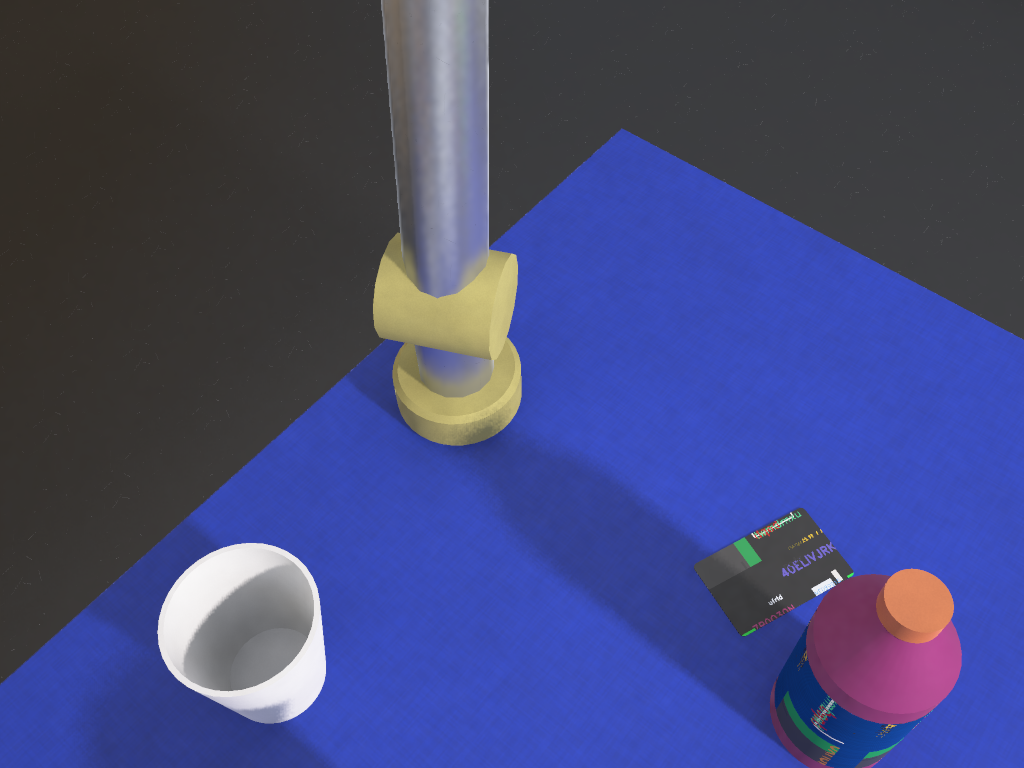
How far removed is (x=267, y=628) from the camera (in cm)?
62.0

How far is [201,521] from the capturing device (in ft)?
2.195

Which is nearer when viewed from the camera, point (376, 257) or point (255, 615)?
point (255, 615)

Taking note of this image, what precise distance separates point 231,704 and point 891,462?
442mm

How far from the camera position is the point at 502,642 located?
617 millimetres

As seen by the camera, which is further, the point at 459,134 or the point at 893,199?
the point at 893,199

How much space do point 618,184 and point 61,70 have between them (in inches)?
72.91

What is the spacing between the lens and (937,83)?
2.141 meters

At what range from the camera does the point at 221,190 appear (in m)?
2.018

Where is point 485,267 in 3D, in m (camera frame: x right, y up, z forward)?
(-0.016, 0.069, 0.599)

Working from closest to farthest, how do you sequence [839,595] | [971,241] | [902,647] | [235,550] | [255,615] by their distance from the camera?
1. [902,647]
2. [839,595]
3. [235,550]
4. [255,615]
5. [971,241]

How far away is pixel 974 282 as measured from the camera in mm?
1835

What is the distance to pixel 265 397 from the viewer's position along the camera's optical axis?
1.734 m

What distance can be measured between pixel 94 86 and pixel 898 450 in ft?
6.690

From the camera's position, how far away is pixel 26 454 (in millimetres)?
1682

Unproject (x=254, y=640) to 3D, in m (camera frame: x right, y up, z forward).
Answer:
(-0.156, -0.156, 0.618)

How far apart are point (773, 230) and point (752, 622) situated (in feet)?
1.074
